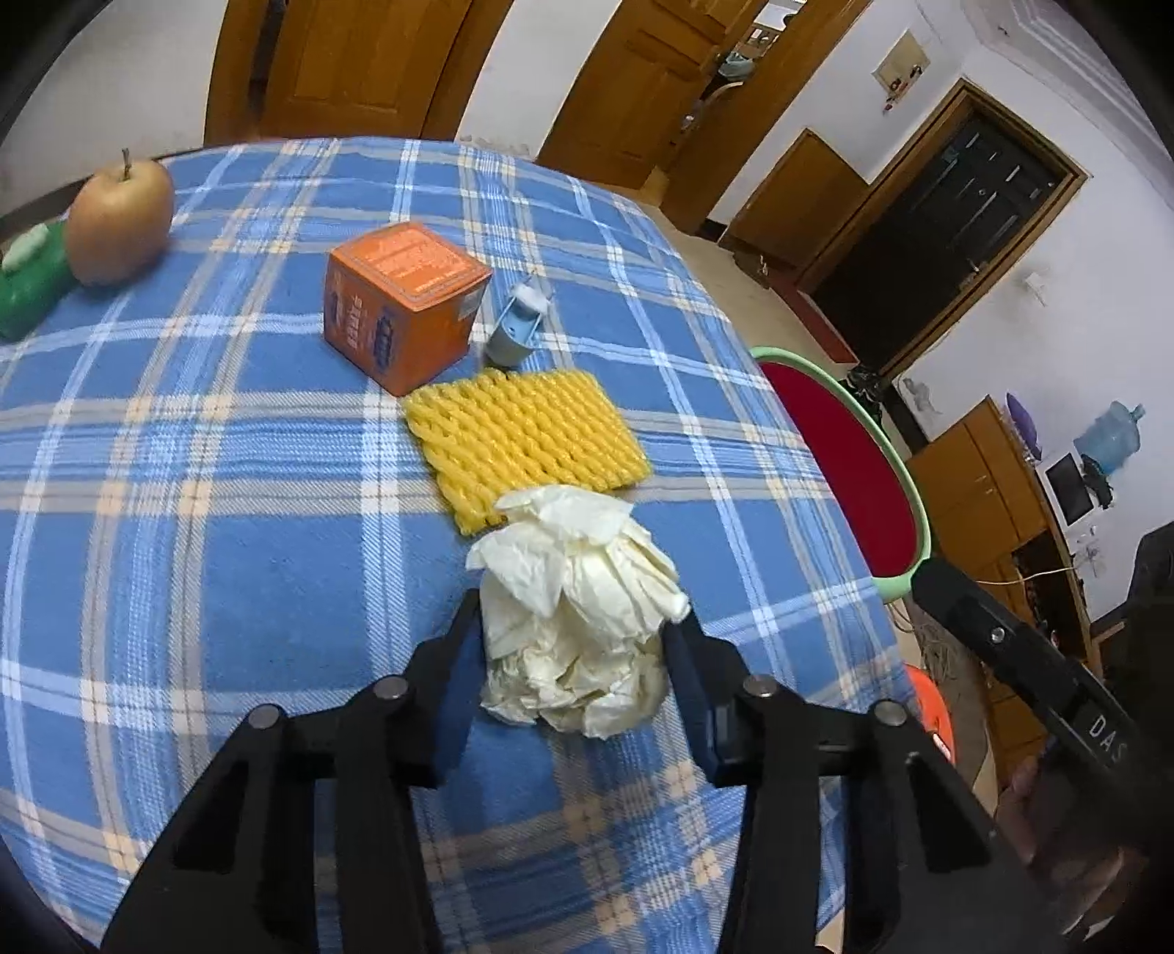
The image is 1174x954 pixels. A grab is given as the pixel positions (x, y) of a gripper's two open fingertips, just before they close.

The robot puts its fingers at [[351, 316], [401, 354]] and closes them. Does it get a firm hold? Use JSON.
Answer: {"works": false, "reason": "too_narrow"}

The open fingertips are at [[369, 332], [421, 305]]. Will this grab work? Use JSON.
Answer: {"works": false, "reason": "too_narrow"}

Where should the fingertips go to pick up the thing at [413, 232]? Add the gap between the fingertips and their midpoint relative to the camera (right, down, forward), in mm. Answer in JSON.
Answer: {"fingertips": [[299, 316], [492, 315]], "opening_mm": 84, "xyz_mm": [-75, -71, 164]}

